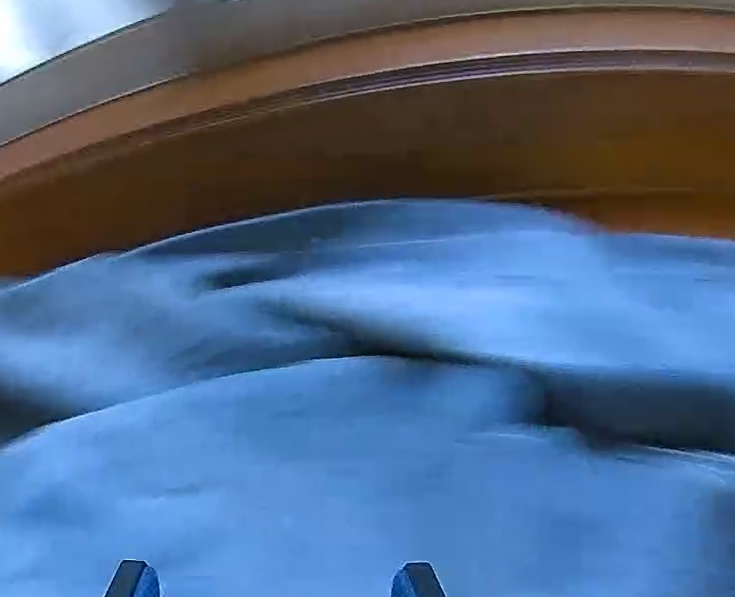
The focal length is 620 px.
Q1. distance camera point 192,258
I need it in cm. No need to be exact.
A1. 35

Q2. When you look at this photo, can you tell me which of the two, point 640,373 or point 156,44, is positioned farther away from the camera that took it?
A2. point 156,44

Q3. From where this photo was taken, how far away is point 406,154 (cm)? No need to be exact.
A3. 34

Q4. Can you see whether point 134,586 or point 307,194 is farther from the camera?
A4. point 307,194

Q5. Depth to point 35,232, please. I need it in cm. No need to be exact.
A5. 39

